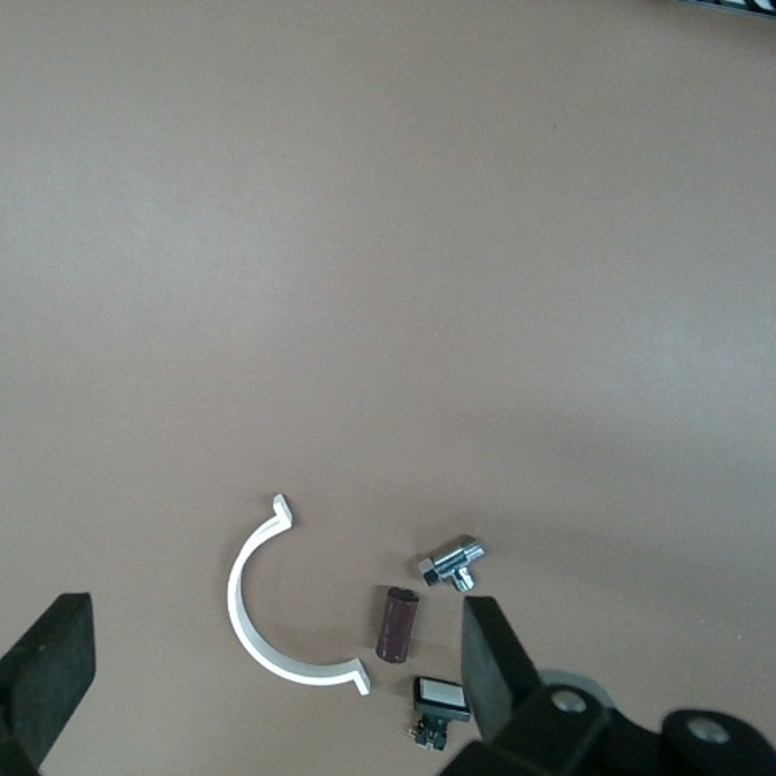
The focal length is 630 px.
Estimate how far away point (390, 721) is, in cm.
59.9
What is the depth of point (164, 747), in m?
0.620
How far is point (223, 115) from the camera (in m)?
0.551
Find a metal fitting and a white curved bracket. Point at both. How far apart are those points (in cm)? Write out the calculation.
Metal fitting: pixel (450, 566), depth ≈ 56.0 cm
White curved bracket: pixel (285, 666), depth ≈ 58.3 cm
Gap across the image ≈ 18.0 cm
Depth gap = 58.3 - 56.0 = 2.3 cm
Distance = sqrt(gap across the image^2 + depth gap^2) = sqrt(18.0^2 + 2.3^2) = 18.1 cm
